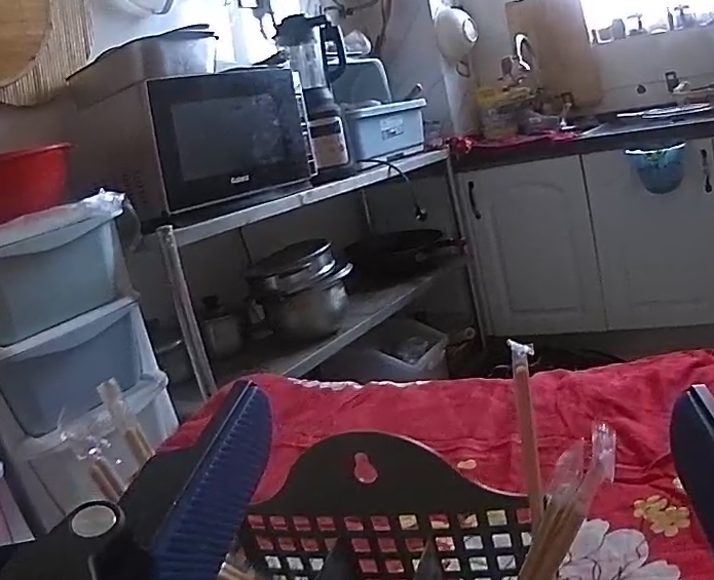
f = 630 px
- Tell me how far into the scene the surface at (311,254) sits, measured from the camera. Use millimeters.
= 1486
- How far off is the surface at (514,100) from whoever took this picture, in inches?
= 87.5
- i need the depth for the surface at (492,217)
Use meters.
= 2.006
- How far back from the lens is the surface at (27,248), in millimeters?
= 883
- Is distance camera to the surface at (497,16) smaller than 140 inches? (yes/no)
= yes
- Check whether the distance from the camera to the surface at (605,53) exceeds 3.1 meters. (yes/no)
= no
